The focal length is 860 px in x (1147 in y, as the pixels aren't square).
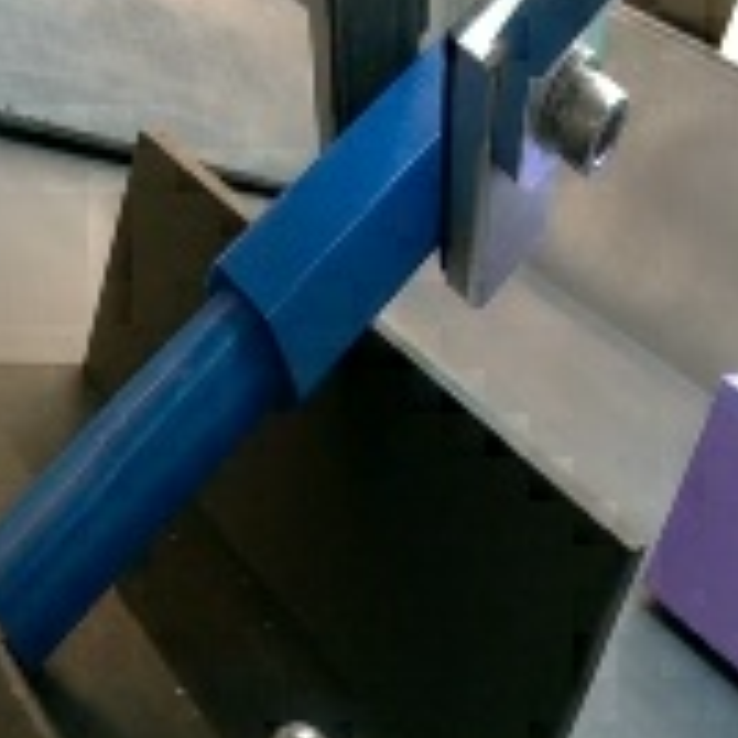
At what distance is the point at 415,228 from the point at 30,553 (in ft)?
0.22

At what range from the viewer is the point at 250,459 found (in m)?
0.16

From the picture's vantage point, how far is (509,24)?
115 mm

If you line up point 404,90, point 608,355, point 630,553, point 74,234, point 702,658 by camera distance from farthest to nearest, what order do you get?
point 608,355 → point 74,234 → point 702,658 → point 404,90 → point 630,553

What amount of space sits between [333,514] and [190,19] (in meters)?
0.30

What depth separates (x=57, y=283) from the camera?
0.782ft

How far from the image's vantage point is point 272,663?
0.456 feet

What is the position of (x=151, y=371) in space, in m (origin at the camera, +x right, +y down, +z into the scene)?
(-0.031, 0.000, 0.123)

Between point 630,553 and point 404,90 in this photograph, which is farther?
point 404,90

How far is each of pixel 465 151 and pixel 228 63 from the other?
31.5cm

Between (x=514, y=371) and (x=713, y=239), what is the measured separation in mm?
217

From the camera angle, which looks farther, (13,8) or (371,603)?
(13,8)

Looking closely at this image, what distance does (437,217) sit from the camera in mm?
136

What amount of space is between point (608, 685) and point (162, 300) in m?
0.12

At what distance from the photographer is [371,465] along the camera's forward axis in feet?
0.46

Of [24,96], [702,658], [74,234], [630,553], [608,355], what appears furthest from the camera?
[608,355]

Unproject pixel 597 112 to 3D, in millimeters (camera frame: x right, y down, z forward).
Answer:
(31, -26, 115)

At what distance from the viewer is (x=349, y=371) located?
0.14 metres

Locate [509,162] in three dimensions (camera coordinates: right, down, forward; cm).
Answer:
(2.0, -2.2, 12.1)

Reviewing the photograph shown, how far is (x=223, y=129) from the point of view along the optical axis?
0.40 metres

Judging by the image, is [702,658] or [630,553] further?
[702,658]

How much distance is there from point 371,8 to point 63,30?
24.4 centimetres

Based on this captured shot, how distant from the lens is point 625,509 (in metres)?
0.30
